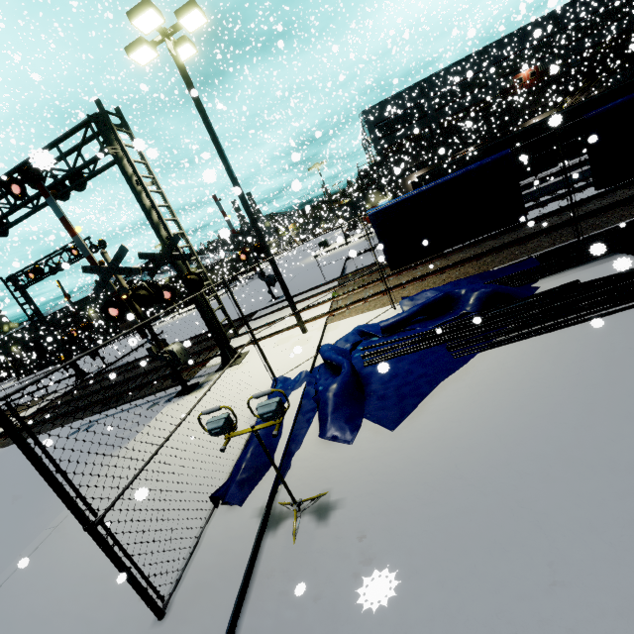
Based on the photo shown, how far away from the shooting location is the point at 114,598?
4.13 m

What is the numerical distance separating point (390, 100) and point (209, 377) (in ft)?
156

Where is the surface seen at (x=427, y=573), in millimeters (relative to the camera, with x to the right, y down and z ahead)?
(1066, 2472, 3061)

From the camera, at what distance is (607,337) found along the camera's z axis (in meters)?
5.02

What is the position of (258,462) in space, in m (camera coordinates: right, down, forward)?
(-0.99, 2.43, 5.31)

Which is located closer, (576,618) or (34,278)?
(576,618)

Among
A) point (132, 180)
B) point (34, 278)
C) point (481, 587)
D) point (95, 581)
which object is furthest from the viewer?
point (34, 278)

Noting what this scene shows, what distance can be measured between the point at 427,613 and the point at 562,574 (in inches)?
46.4

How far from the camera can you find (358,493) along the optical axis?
4230mm

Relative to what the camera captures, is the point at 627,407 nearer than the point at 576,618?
No

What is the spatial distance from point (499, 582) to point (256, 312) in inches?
706

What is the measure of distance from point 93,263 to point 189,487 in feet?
25.5

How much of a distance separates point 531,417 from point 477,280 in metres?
5.53

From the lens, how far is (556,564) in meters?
2.72

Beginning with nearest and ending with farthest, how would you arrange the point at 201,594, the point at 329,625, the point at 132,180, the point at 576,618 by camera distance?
the point at 576,618
the point at 329,625
the point at 201,594
the point at 132,180

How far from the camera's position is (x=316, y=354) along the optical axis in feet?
29.7

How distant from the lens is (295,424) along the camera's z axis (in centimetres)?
634

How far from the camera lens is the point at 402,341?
756 cm

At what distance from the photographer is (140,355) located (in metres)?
25.6

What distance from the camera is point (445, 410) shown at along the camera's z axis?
16.5ft

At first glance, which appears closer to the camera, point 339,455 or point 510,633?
point 510,633

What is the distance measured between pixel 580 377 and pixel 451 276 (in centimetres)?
658

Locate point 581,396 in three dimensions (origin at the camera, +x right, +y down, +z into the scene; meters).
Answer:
(3.50, 1.06, 4.20)
